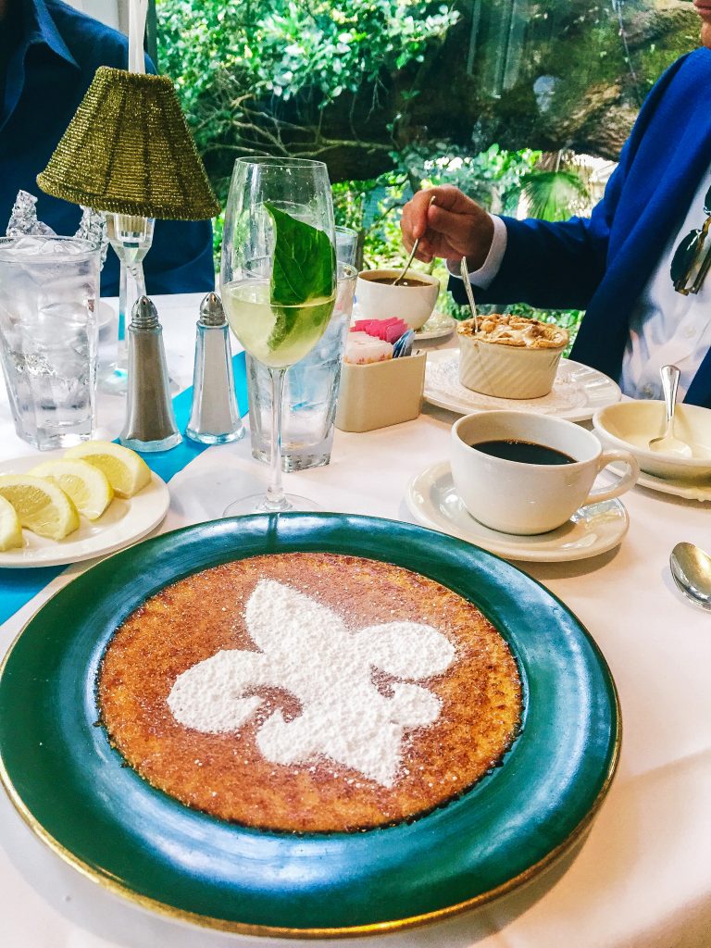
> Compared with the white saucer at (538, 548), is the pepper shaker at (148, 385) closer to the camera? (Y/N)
N
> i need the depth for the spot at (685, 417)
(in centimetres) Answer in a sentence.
Measured from the camera, the spot at (685, 417) is 82.1 cm away.
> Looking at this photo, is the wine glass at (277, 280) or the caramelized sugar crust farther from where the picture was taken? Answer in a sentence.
Of the wine glass at (277, 280) and the caramelized sugar crust, the camera is farther from the wine glass.
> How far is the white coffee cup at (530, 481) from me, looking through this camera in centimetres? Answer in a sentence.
From the lens, the white coffee cup at (530, 481) is about 64.6 cm away.
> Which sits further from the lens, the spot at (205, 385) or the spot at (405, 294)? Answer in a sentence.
Depth comparison of the spot at (405, 294) and the spot at (205, 385): the farther is the spot at (405, 294).
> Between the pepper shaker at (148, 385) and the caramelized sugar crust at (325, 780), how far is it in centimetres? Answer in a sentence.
Taking depth into account, the caramelized sugar crust at (325, 780) and the pepper shaker at (148, 385) are 36.6 cm apart.
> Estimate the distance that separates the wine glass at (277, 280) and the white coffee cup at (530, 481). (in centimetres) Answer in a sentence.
The 3D distance between the wine glass at (277, 280) and the white coffee cup at (530, 481) comes to 19.0 cm.
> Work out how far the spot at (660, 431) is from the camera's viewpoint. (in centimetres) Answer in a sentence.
The spot at (660, 431) appears at a camera distance of 81.3 cm.
